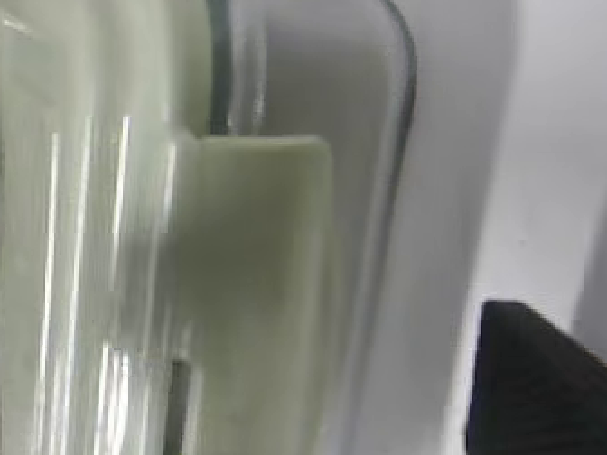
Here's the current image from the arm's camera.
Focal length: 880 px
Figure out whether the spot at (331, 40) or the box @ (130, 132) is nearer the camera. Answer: The box @ (130, 132)
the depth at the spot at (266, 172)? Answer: 11.9 cm
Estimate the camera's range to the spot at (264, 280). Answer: 12.6 cm
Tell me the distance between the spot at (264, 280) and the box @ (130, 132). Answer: 2.8 cm
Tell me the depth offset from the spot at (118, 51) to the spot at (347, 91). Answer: 2.5 cm
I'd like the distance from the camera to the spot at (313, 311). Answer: 13.6 cm
